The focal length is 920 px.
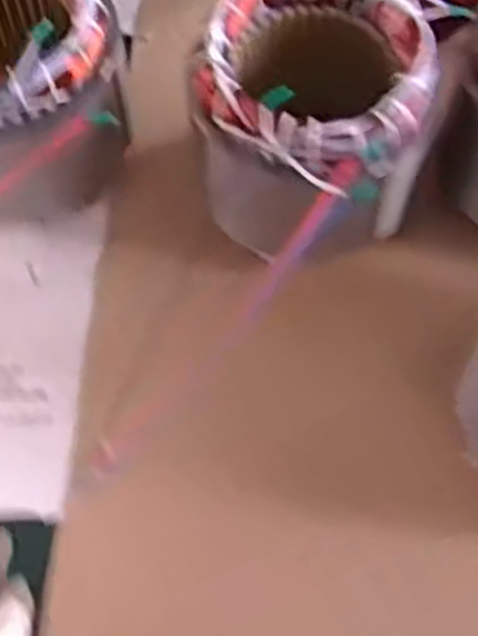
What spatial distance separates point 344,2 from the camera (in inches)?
22.83

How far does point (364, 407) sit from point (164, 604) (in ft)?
0.58

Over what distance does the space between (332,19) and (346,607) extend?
370mm

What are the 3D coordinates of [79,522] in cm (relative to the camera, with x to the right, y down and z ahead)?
(-10.0, 12.6, 59.1)

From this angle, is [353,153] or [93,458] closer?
[353,153]

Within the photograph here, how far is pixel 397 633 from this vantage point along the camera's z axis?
1.955 feet

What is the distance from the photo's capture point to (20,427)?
61.6 centimetres

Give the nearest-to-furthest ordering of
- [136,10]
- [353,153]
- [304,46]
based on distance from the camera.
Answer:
[353,153] < [304,46] < [136,10]

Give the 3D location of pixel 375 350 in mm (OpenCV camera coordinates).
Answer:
(90, 20, 622)

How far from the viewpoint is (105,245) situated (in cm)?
66.1

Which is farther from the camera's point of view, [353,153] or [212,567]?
[212,567]

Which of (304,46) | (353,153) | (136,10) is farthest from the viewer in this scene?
(136,10)

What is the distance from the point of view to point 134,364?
0.62m

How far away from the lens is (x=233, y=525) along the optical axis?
609 millimetres

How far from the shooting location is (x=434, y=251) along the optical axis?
630 mm

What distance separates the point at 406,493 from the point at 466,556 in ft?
0.17

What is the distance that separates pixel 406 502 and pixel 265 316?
0.15 m

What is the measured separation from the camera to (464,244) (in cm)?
63.1

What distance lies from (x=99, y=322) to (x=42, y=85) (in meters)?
0.18

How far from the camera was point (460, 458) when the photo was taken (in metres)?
0.61

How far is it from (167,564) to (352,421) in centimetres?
14.9

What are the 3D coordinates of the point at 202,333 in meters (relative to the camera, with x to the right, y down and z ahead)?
(-0.024, 0.009, 0.623)
